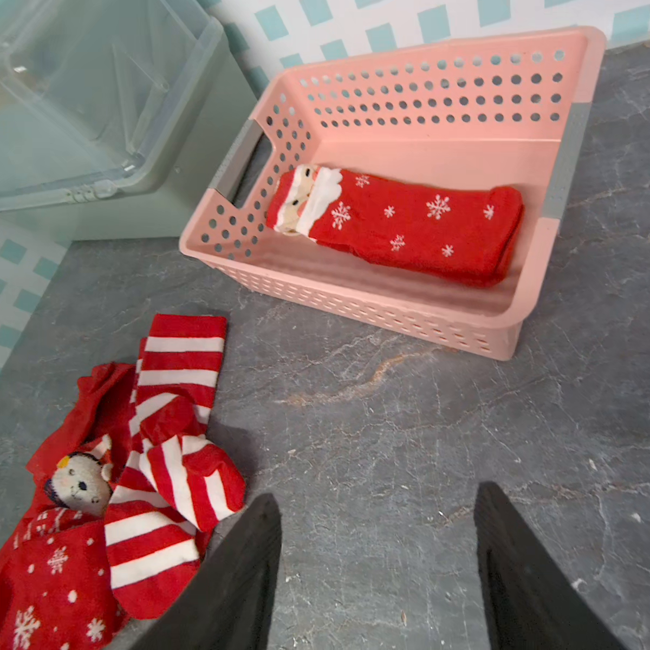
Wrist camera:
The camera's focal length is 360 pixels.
Operator: How far would my fingertips travel in a straight line to get to the Santa sock near (446, 233)? (in cm) Tell me briefly.
Robot: 24.8 centimeters, roughly.
